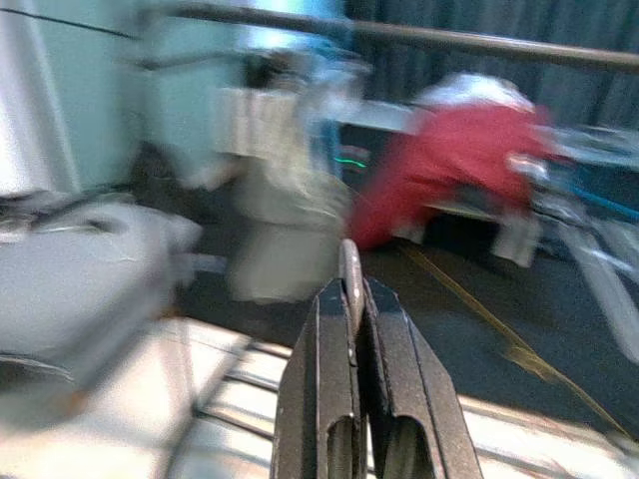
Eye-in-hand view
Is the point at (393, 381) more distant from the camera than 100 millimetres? No.
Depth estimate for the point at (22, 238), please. 989 millimetres.
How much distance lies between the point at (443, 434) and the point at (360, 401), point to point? 17 millimetres.
